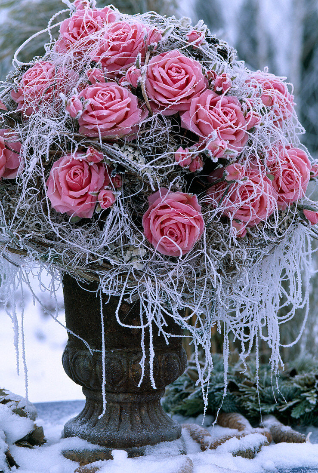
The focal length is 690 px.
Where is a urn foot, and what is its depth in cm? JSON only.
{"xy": [123, 421], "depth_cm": 78.7}
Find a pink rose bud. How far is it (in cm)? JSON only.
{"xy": [173, 222], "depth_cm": 67.2}
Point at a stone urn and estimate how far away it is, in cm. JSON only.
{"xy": [120, 374], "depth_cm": 77.2}
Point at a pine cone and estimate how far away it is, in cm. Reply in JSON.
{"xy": [282, 431], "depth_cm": 90.2}
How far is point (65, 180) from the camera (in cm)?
67.9
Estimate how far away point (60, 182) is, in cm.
67.7
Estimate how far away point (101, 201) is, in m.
0.676
